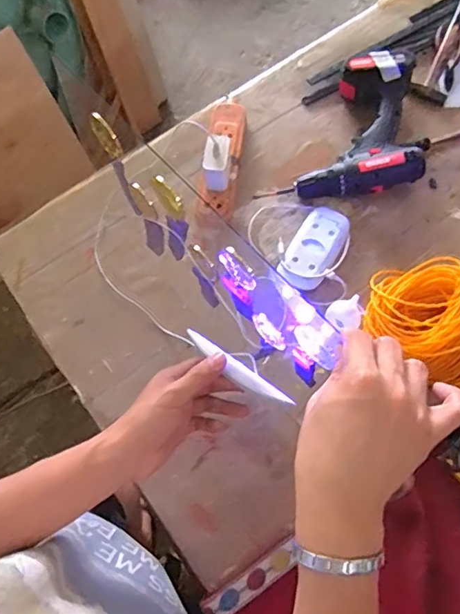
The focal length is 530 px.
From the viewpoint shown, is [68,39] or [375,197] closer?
[375,197]

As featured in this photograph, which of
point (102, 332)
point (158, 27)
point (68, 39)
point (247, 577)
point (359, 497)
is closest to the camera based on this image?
point (359, 497)

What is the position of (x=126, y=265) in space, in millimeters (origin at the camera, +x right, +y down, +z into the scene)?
(-146, -59, 746)

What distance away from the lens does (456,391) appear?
359 millimetres

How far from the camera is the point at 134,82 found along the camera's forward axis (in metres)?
1.550

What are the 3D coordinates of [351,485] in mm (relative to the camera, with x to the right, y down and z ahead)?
(76, 112, 330)

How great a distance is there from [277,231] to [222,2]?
148.2 cm

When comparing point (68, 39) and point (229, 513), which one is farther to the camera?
point (68, 39)

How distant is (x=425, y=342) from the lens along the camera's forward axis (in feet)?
2.152

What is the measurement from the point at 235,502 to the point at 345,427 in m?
0.363

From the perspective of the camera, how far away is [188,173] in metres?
0.812

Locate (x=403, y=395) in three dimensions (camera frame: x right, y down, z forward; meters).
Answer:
(0.111, 0.057, 0.338)

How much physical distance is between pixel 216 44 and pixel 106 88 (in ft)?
1.732

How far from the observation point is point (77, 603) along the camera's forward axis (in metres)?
0.426

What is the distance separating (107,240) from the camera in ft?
2.492

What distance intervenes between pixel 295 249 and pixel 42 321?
0.364 meters

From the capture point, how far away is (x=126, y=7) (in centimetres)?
144.0

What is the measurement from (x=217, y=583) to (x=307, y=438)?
14.17 inches

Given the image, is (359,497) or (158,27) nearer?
(359,497)

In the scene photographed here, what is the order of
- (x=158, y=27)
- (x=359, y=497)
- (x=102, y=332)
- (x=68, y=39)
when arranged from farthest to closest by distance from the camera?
1. (x=158, y=27)
2. (x=68, y=39)
3. (x=102, y=332)
4. (x=359, y=497)

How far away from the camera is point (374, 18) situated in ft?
2.918

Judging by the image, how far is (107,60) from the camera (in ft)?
4.705

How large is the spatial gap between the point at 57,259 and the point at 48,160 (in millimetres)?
809
